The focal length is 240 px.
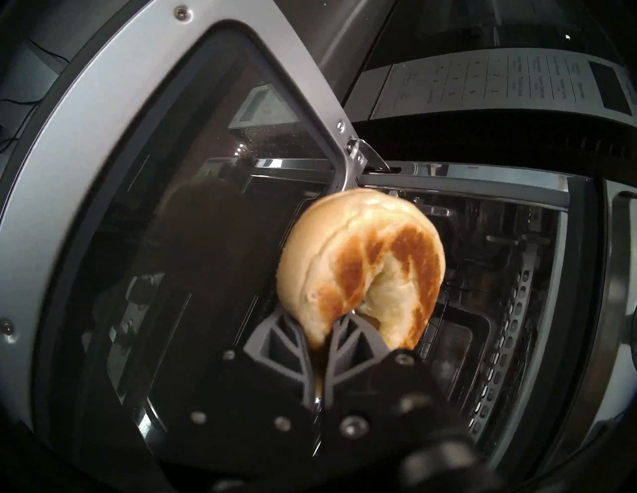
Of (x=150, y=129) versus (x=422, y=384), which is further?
(x=150, y=129)

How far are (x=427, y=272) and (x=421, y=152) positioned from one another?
0.150 m

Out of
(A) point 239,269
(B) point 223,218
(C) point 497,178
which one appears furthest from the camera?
(A) point 239,269

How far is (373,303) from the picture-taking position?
110 millimetres

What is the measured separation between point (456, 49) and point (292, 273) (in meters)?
0.269

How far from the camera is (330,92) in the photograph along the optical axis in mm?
161

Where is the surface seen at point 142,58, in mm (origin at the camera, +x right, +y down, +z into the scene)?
(-68, -72, 77)

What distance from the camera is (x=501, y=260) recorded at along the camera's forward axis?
18.6 centimetres

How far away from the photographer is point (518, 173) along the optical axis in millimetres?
148

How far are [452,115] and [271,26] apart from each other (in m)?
0.145

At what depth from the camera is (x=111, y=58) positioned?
68 mm

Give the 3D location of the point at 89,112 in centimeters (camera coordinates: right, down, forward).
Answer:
(-8.2, -4.6, 6.9)

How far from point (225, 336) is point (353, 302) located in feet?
0.575

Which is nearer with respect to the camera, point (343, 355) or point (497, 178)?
point (343, 355)

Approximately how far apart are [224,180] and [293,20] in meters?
0.175

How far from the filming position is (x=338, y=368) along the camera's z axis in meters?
0.072

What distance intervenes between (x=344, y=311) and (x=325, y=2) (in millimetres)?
324

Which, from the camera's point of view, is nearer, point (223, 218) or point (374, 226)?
point (374, 226)

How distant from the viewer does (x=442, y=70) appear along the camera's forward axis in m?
0.195

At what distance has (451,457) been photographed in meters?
0.040

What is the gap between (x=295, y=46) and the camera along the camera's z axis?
0.431 ft

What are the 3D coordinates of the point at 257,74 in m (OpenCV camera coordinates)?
(-0.033, -0.096, 0.130)

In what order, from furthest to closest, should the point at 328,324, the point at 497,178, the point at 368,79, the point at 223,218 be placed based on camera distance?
the point at 368,79 > the point at 223,218 > the point at 497,178 > the point at 328,324
